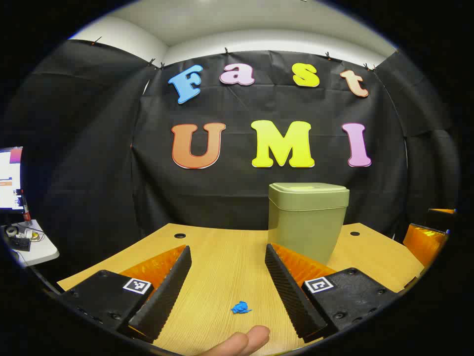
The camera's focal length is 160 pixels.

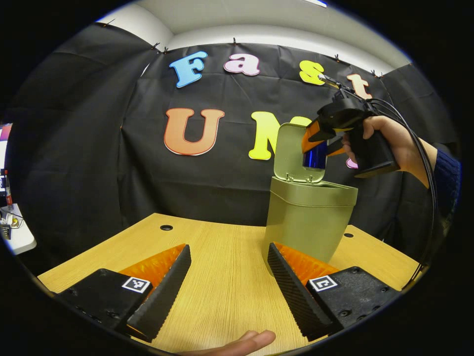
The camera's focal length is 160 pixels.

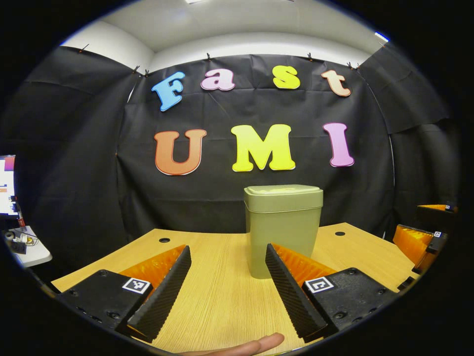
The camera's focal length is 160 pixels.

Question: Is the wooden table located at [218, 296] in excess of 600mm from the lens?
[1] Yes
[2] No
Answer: 2

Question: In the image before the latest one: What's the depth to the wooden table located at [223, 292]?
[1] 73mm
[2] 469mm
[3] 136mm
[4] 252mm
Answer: 4

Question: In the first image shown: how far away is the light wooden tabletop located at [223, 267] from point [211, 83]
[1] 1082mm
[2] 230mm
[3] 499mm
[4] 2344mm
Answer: 1

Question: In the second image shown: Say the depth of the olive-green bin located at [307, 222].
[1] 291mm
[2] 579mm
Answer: 1

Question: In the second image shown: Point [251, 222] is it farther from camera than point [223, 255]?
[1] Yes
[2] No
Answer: 1

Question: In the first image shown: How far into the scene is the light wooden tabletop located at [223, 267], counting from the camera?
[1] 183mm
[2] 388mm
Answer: 2

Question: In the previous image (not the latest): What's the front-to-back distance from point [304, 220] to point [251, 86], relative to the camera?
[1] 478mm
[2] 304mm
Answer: 1

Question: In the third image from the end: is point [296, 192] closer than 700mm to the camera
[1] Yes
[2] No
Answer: 1

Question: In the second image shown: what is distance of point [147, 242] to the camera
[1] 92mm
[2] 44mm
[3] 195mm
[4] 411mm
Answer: 4

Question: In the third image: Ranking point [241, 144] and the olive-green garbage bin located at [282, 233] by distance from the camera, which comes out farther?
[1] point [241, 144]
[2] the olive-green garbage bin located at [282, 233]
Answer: 1

